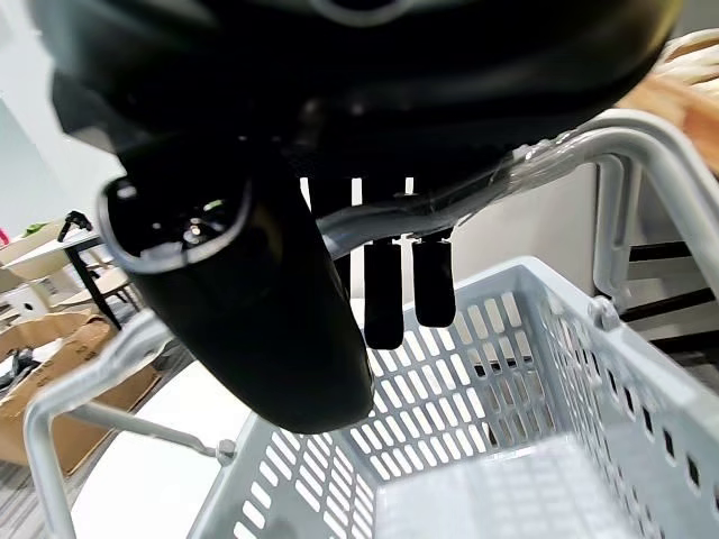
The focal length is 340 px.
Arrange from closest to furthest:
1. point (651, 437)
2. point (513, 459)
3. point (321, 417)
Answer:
point (321, 417) → point (651, 437) → point (513, 459)

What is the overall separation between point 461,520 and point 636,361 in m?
0.253

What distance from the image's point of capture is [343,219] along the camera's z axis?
90 mm

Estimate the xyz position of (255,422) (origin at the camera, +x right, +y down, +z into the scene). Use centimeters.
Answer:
(-8.1, 11.2, 26.4)

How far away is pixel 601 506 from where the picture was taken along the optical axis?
274 millimetres

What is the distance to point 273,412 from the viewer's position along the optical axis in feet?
0.234

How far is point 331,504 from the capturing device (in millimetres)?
297

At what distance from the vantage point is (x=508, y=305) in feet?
0.977

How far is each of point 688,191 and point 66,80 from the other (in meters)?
0.127

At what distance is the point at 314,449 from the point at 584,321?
23.8cm

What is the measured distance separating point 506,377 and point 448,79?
12.54 inches

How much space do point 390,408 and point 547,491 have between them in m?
0.157

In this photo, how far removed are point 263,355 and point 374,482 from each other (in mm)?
357

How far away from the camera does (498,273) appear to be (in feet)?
1.000

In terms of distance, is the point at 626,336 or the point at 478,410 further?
the point at 478,410

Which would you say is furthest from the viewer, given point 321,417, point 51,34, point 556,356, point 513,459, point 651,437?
point 513,459

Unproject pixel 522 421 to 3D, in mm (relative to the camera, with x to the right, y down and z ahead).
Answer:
(160, 137, 327)

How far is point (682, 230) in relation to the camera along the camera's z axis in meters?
0.087

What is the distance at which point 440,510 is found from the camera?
329 mm

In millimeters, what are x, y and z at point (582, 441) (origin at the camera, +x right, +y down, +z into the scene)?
(196, 141, 294)

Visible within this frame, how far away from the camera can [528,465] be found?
32.0 cm

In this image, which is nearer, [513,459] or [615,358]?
[615,358]
